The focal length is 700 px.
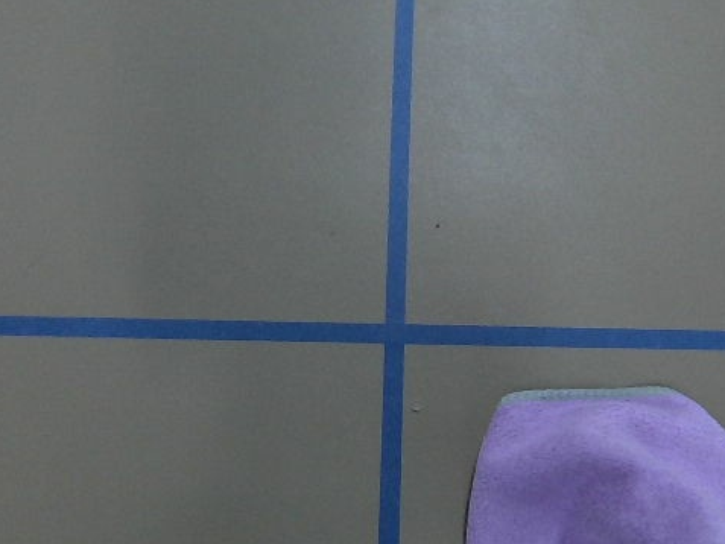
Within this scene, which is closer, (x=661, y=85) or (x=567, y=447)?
(x=567, y=447)

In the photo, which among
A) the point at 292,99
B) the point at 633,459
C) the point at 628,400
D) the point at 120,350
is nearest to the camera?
the point at 633,459

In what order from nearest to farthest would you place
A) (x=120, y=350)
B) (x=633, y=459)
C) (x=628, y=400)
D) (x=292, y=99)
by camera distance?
(x=633, y=459)
(x=628, y=400)
(x=120, y=350)
(x=292, y=99)

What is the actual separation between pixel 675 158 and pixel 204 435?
0.281m

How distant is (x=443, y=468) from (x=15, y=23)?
0.330 meters

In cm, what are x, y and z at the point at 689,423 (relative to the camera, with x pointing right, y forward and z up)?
(15.3, 31.9, -7.1)

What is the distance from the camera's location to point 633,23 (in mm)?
384

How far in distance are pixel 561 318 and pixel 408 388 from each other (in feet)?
0.280

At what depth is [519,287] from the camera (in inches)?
13.95

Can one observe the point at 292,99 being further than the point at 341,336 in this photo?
Yes

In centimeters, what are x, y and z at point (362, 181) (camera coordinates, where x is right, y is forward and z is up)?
(0.0, 37.1, 4.7)

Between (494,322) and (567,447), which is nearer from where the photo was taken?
(567,447)

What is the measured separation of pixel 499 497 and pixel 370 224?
0.491 ft

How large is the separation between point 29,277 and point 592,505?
293mm

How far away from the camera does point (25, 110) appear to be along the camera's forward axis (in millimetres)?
389

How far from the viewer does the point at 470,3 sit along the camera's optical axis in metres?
0.391

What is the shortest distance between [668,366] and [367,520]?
16.7 centimetres

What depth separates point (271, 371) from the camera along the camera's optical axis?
13.84 inches

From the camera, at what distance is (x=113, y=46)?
15.55 inches

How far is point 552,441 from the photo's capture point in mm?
302

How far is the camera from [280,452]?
342 mm

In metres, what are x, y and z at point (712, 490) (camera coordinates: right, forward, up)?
(0.161, 0.311, -0.101)

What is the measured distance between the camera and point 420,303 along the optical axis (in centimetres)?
35.5
